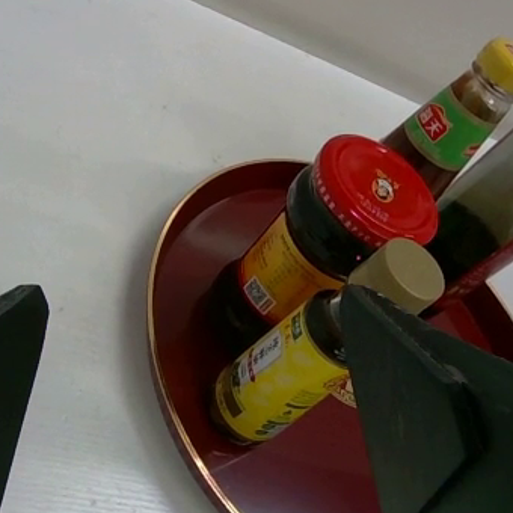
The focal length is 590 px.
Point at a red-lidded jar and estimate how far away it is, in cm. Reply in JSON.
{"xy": [359, 198], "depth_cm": 26.0}
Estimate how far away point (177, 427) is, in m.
0.285
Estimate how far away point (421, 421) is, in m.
0.093
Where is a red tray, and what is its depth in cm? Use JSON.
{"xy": [299, 495], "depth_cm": 31.3}
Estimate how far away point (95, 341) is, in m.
0.320
